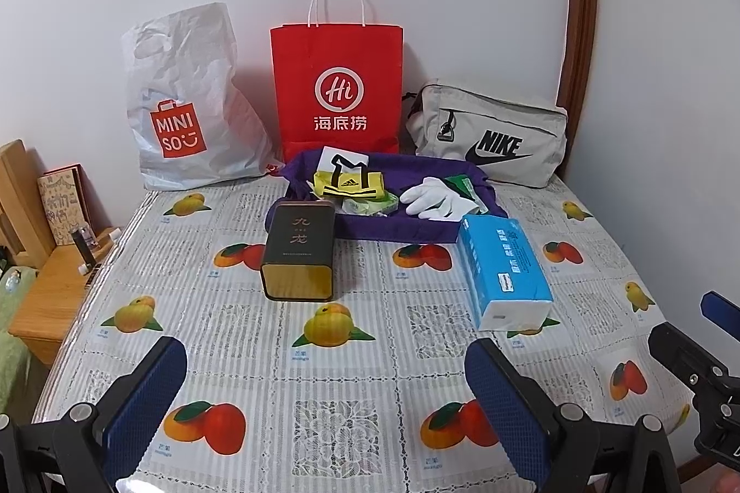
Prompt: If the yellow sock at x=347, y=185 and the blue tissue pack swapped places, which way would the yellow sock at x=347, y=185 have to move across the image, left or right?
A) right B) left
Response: A) right

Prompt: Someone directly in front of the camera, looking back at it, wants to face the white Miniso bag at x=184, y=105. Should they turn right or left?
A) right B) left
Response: A) right

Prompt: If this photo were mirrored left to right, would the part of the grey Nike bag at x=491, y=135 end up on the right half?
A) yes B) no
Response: B) no

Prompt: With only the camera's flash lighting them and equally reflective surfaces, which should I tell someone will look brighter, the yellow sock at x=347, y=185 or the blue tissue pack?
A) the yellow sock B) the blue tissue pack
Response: B) the blue tissue pack

